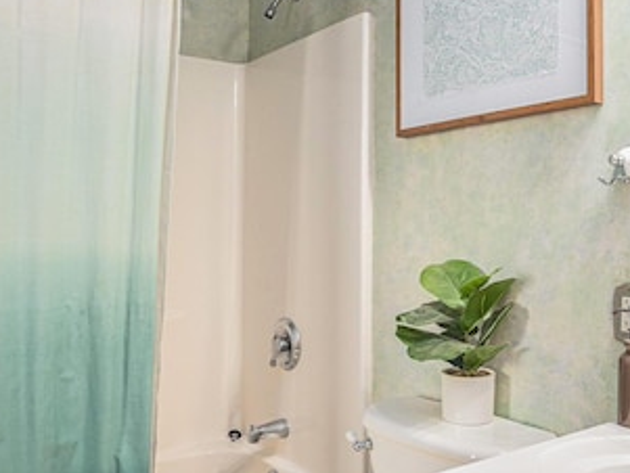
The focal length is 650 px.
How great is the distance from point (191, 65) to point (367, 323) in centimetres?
124

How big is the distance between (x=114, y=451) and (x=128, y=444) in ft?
0.12

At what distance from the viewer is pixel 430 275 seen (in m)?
1.43

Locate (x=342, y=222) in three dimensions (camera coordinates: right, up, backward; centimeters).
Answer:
(9, 4, -197)

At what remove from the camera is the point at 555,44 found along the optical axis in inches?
53.4

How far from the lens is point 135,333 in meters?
1.61

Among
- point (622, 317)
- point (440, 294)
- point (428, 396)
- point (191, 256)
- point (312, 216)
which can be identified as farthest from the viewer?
point (191, 256)

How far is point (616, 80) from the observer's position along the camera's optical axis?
1.24m

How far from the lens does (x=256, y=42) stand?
8.41ft

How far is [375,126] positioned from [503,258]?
2.01ft

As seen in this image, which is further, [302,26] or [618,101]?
[302,26]

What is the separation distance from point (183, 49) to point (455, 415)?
1.74 m

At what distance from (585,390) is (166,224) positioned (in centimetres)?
104

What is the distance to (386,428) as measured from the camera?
140 centimetres

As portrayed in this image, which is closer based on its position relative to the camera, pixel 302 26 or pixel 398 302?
pixel 398 302

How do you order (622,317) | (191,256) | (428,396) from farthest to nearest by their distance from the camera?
1. (191,256)
2. (428,396)
3. (622,317)

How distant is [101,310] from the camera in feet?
5.19

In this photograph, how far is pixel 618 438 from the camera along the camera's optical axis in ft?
3.42

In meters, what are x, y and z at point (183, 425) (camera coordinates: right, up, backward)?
(-0.48, -0.70, -2.42)

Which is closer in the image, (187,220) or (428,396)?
(428,396)

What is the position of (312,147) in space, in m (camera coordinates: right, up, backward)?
(0.00, 0.29, -2.14)

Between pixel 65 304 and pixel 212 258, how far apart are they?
39.8 inches

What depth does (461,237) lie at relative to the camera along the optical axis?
159 cm
